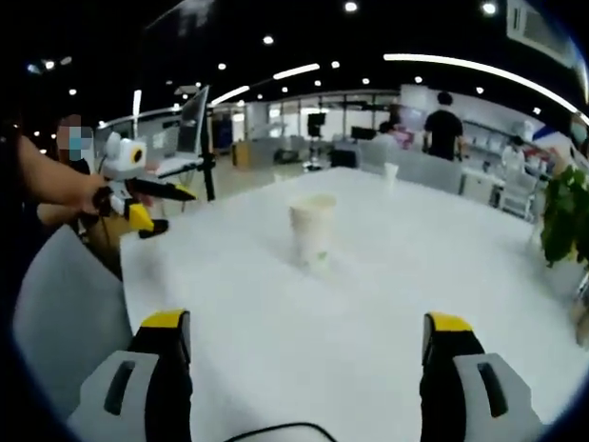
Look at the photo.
Question: Say which is nearer to the lens: the spot at [375, 248] or the spot at [429, 151].
Answer: the spot at [375, 248]

Question: So how far away from us is the spot at [180, 138] in this picture?
Answer: 28.4 in

Question: Which has the larger depth value, the spot at [166, 150] or the spot at [265, 356]?
Answer: the spot at [166, 150]

Question: Determine the distance from the spot at [323, 80] to the spot at [227, 236].
Answer: 251.6 in

Question: Is the gap between the camera and the spot at [323, 80] smaller than 500 in?
Answer: yes

Question: In the actual world, the spot at [375, 248] is how far from the spot at [429, 151]?
Answer: 98.1 in

Question: How much is the distance from the spot at [180, 138] to the spot at [166, 150]?
Answer: 224.5 in

Question: How far away from the viewer does the spot at [227, 236] sit?
Answer: 17.6 in

